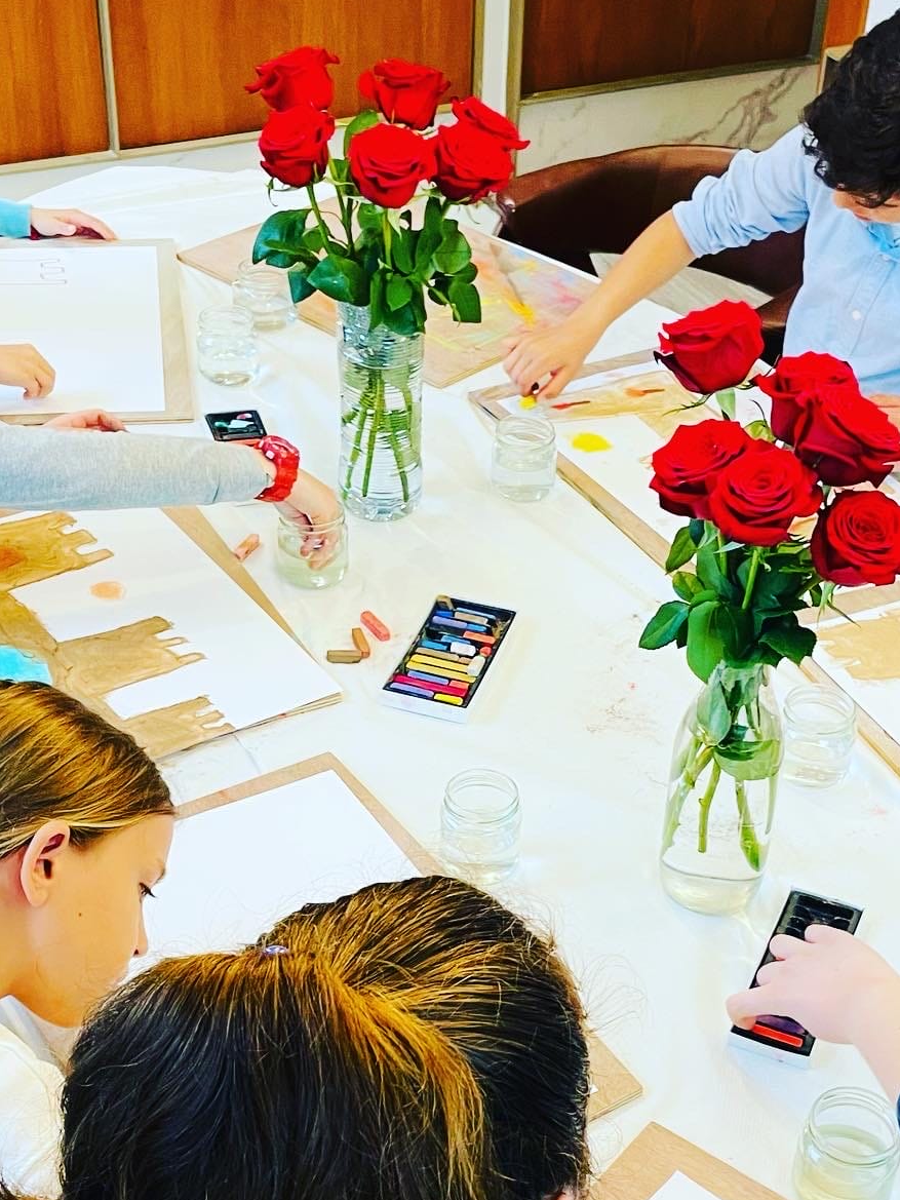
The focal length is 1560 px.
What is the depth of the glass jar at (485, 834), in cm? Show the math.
Endpoints: (480, 769), (480, 885)
True size ≈ 10.4 cm
Size in the image = 885 - 769 = 116 px
Depth = focal length · true size / size in the image = 1560 · 10.4 / 116 = 139.9 cm
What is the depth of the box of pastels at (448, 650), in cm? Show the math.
Endpoints: (480, 603), (416, 712)
True size ≈ 13.2 cm
Size in the image = √((480 - 416)² + (712 - 603)²) = 126 px
Depth = focal length · true size / size in the image = 1560 · 13.2 / 126 = 163.4 cm
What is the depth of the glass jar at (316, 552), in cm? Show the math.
Endpoints: (311, 524), (311, 589)
True size ≈ 7.1 cm
Size in the image = 589 - 524 = 65 px
Depth = focal length · true size / size in the image = 1560 · 7.1 / 65 = 170.4 cm
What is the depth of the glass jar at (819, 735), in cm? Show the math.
Endpoints: (817, 683), (817, 789)
True size ≈ 10.3 cm
Size in the image = 789 - 683 = 106 px
Depth = focal length · true size / size in the image = 1560 · 10.3 / 106 = 151.6 cm
